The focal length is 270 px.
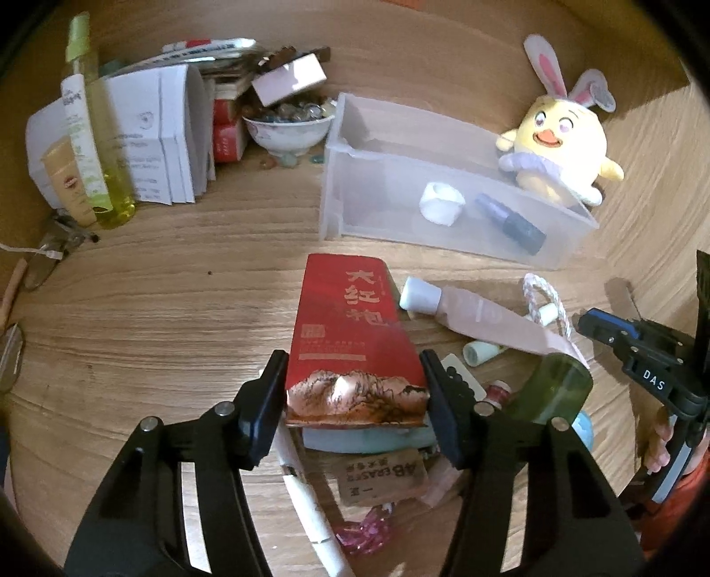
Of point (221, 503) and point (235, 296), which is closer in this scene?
point (221, 503)

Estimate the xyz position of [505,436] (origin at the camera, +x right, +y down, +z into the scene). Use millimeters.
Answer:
(43, 42, 60)

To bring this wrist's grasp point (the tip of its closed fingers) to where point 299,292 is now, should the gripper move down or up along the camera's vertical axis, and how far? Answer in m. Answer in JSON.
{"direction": "up", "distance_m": 0.031}

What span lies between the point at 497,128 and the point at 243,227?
1.375 feet

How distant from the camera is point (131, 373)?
0.385 feet

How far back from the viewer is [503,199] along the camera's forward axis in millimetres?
173

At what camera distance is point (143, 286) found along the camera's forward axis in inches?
6.10

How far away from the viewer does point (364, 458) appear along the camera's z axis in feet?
0.355

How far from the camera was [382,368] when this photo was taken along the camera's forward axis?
10.1 cm

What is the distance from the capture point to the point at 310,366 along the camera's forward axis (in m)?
0.096

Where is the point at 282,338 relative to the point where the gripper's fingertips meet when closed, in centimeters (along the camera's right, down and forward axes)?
(-4.2, -0.5, 2.3)

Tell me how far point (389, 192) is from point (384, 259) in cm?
5.2

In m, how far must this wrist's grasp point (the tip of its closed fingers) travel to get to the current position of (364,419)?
0.045

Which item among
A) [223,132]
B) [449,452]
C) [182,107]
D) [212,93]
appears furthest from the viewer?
[223,132]

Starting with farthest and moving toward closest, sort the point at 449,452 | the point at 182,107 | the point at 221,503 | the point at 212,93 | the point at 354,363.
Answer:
the point at 212,93, the point at 182,107, the point at 354,363, the point at 449,452, the point at 221,503

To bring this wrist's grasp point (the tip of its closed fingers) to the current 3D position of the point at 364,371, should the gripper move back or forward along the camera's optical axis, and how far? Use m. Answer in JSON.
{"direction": "back", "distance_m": 0.033}

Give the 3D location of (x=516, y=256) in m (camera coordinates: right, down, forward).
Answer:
(0.153, -0.029, 0.225)

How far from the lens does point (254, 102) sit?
0.227 metres

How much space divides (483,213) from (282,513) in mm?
231

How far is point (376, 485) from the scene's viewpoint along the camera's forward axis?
9.5 centimetres

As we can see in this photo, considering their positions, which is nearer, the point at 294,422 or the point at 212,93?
the point at 294,422

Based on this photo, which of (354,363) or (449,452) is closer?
(449,452)

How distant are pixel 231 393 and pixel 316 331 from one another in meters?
0.062

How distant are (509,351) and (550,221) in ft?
0.384

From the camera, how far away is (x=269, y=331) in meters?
0.154

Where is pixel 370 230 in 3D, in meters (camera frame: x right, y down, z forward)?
(0.012, -0.044, 0.206)

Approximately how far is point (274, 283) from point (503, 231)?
0.606 feet
